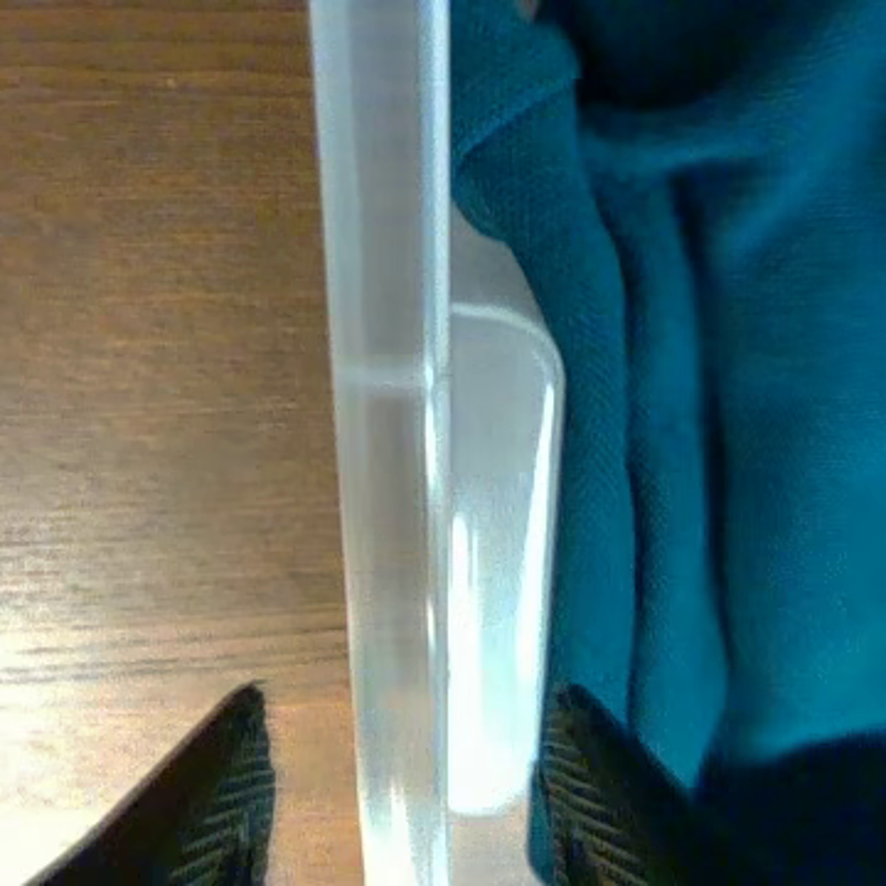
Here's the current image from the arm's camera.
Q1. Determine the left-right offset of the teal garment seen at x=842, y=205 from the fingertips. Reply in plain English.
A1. The off-center distance of the teal garment from the gripper centerline is 102 millimetres right.

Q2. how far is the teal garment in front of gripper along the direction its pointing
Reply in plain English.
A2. Along the tool axis, the teal garment sits beyond the tool tip by 123 millimetres.

